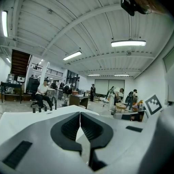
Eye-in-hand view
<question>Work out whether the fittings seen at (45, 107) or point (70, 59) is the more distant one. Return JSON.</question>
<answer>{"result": "point (70, 59)"}</answer>
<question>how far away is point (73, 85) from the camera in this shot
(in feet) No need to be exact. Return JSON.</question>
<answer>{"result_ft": 18}</answer>
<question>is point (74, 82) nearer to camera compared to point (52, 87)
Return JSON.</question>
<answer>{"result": false}</answer>
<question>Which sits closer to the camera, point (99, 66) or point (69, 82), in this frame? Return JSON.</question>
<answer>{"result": "point (99, 66)"}</answer>
